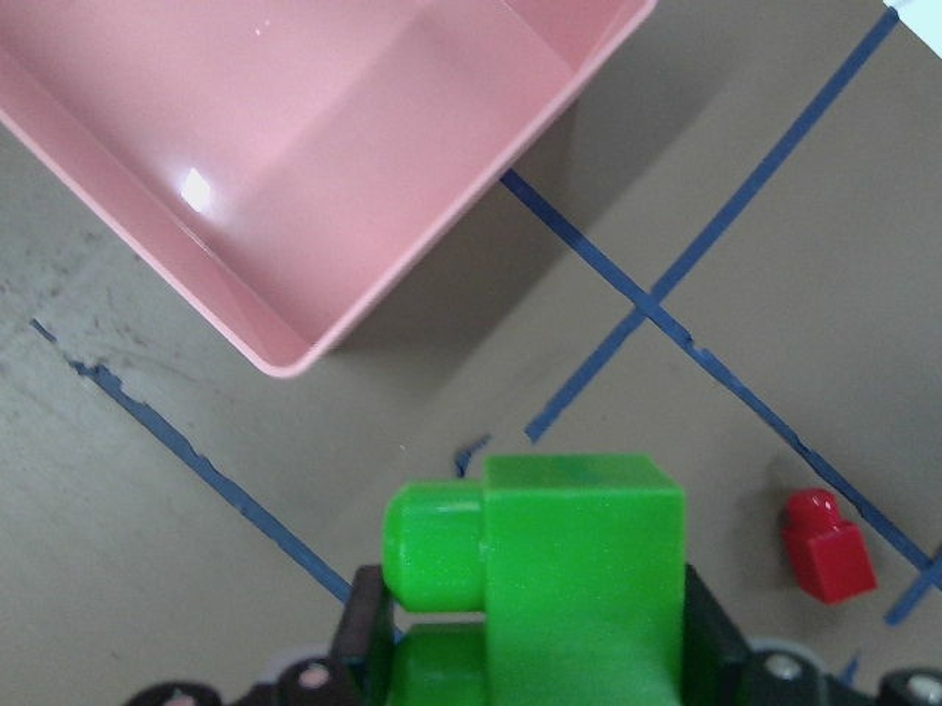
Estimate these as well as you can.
**Nearest to the fingers out of the red block at column 826, row 544 and the green block at column 564, row 544? Use a full sentence.**
Between the red block at column 826, row 544 and the green block at column 564, row 544, the closer to the fingers is the green block.

